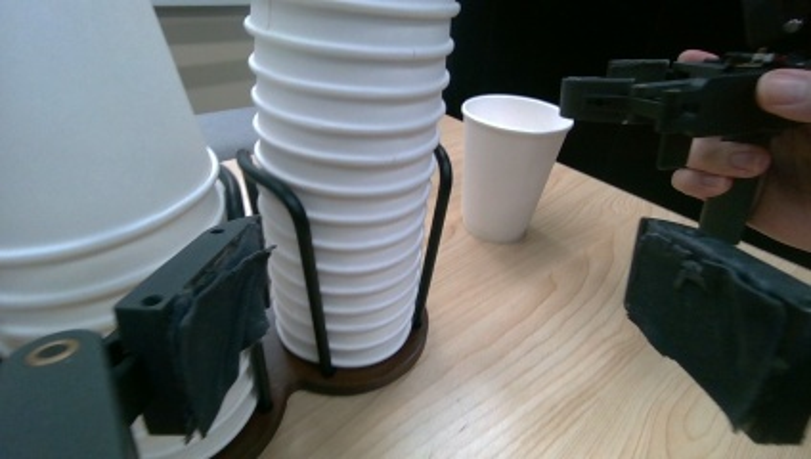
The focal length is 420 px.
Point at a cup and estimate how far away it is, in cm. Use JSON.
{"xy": [513, 115], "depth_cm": 37.1}
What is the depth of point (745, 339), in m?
0.07
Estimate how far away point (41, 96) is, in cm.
10.1
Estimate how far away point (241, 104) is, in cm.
157.8
